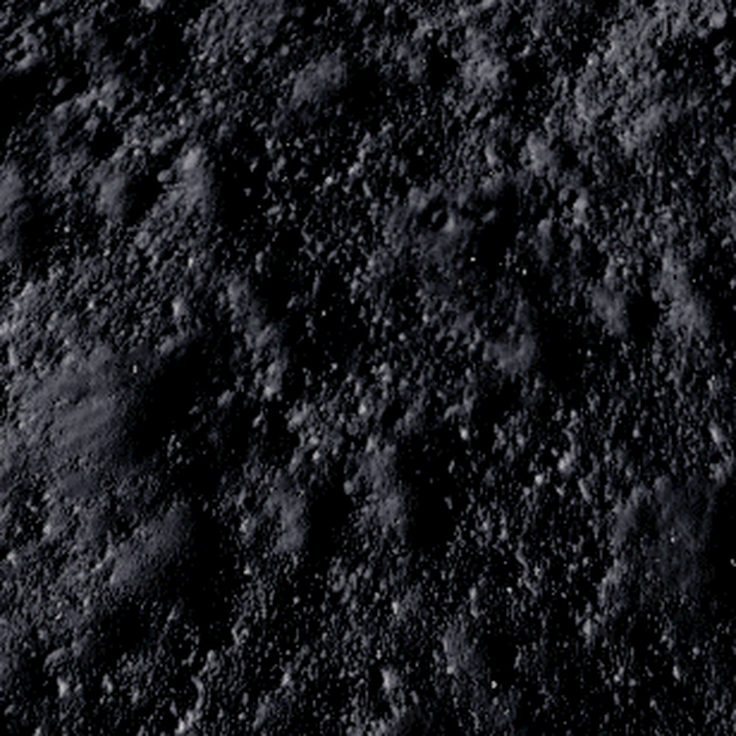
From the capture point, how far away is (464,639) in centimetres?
730

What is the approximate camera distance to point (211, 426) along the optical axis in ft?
25.6

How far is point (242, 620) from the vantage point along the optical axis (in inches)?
284

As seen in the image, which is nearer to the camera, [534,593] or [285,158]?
[534,593]

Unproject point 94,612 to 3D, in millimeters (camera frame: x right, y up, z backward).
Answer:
(-2365, -2072, -7156)

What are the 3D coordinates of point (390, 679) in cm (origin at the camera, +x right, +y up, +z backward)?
(22, -267, -714)

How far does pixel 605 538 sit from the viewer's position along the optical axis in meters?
7.69

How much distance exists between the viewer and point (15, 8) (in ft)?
30.3

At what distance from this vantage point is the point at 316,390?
800 centimetres

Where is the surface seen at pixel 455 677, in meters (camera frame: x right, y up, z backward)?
(0.80, -2.68, -7.18)

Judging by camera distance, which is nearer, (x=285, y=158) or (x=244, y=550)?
(x=244, y=550)

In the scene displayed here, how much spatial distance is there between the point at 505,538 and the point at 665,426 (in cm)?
216

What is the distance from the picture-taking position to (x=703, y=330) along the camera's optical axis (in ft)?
28.3

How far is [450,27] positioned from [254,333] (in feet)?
16.9

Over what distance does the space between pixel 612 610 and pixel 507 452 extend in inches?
68.0

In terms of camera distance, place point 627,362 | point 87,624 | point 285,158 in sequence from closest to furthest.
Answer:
point 87,624 < point 627,362 < point 285,158

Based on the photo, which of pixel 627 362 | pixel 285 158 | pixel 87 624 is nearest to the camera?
pixel 87 624

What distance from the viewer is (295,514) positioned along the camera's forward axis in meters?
7.56

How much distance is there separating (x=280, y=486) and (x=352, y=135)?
430 centimetres

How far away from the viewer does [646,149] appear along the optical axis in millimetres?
9493

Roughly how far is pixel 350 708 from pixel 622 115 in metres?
7.62

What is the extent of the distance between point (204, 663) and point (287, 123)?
5880 millimetres

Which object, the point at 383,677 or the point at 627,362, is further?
the point at 627,362
